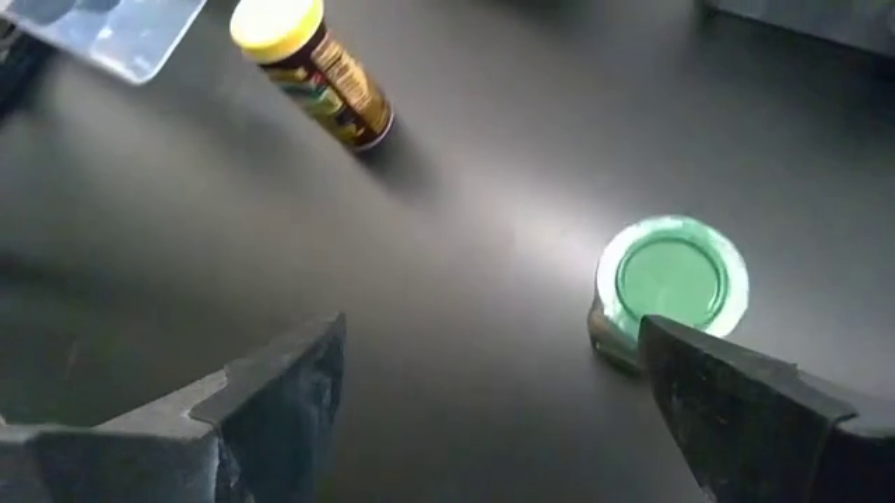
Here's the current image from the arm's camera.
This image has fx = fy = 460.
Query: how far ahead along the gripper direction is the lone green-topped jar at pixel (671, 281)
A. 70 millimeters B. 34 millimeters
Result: B. 34 millimeters
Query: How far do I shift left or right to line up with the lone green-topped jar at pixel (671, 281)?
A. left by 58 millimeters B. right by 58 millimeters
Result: B. right by 58 millimeters
